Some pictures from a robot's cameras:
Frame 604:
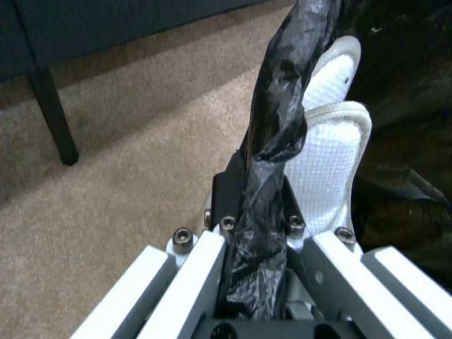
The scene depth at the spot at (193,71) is 23.0 inches.
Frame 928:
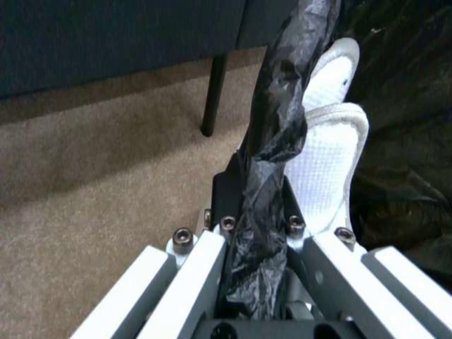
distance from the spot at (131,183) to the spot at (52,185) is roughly 4.8 inches
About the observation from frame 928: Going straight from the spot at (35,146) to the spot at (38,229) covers 4.5 inches.
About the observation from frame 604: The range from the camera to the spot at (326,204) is 7.0 inches.
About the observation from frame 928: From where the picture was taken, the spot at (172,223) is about 15.9 inches away.
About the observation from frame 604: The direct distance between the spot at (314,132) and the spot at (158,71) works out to 18.8 inches.
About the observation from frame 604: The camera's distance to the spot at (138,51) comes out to 21.6 inches.
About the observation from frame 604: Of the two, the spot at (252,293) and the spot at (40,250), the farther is the spot at (40,250).
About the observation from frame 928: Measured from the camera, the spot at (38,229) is 13.7 inches away.
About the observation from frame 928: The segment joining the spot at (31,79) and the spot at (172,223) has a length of 9.8 inches.
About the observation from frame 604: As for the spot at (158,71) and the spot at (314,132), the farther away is the spot at (158,71).
